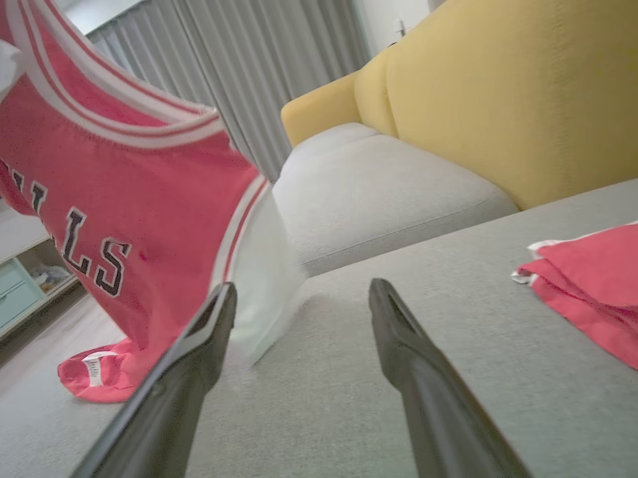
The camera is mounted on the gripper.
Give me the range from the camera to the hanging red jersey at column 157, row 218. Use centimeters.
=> about 25.7 cm
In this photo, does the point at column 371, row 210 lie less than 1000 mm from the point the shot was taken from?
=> yes
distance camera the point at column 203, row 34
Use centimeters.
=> about 320.6 cm
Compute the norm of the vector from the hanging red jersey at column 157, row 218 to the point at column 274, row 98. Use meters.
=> about 3.485 m
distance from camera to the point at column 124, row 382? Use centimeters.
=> about 32.0 cm
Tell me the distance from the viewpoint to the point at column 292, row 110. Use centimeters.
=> about 270.8 cm
